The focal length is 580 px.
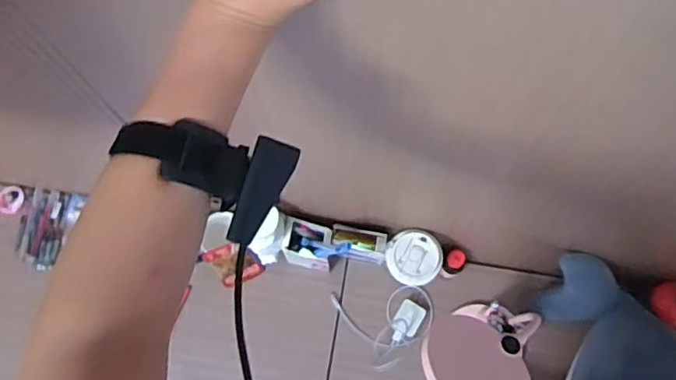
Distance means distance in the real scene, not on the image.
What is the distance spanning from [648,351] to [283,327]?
1.973 feet

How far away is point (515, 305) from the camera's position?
3.560 ft

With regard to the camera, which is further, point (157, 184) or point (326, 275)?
point (326, 275)

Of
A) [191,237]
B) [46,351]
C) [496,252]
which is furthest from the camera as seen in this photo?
[496,252]

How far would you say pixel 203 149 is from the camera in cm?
33.4

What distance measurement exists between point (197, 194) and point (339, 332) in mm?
788

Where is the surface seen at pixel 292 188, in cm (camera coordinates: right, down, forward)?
(-7.0, -0.3, 90.4)

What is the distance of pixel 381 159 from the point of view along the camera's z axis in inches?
26.90

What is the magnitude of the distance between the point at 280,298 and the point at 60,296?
786 millimetres

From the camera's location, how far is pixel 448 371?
3.510 feet

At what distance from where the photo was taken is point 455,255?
1.01 metres

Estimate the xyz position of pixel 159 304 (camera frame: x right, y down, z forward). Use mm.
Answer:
(-98, 63, 321)

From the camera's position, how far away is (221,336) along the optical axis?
1.08 meters

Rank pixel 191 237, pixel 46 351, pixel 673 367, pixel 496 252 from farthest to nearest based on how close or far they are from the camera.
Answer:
pixel 496 252
pixel 673 367
pixel 191 237
pixel 46 351

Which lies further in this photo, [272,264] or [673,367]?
[272,264]

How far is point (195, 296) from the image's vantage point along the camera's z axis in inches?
41.27

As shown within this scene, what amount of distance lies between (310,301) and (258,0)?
814 mm

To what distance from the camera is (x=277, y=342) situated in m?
1.07

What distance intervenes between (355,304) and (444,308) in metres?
0.18

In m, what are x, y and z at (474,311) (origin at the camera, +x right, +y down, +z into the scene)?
(0.255, 0.226, 1.092)

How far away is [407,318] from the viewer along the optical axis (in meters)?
1.05

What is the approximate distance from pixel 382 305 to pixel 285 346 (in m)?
0.19

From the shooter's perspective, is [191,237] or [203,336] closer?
[191,237]
